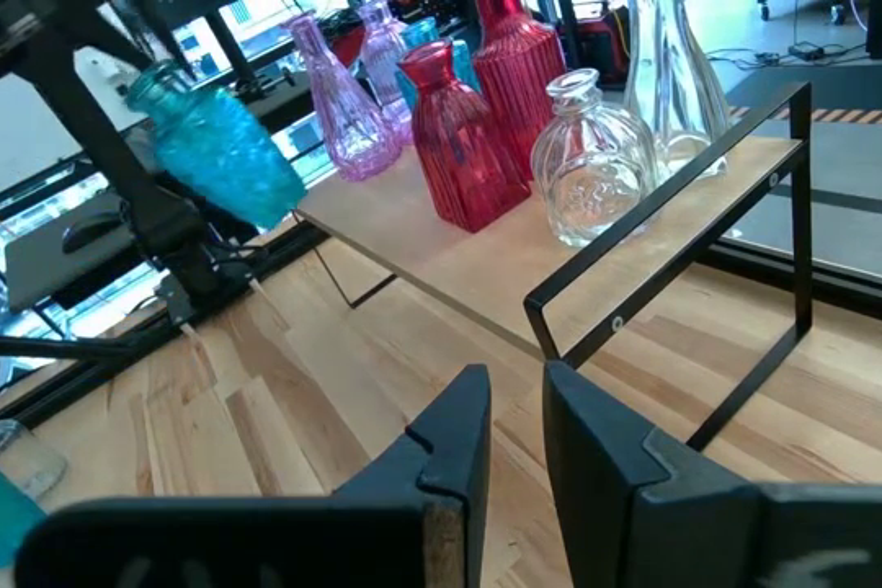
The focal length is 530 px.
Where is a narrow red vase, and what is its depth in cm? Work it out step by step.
Position in the image: (474, 177)
Opposite edges: (408, 54), (494, 219)
Span in pixels = √((494 - 408)² + (219 - 54)²) = 186 px
Physical span ≈ 11.3 cm
Depth = focal length · physical span / span in pixels = 530 · 11.3 / 186 = 32.2 cm
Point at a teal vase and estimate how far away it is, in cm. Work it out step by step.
Position in the image: (219, 154)
Opposite edges: (185, 182), (244, 106)
Span in pixels = √((244 - 185)² + (182 - 106)²) = 96 px
Physical span ≈ 6.8 cm
Depth = focal length · physical span / span in pixels = 530 · 6.8 / 96 = 37.5 cm
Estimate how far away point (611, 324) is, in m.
0.242
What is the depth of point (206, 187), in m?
0.375
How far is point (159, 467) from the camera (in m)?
0.518
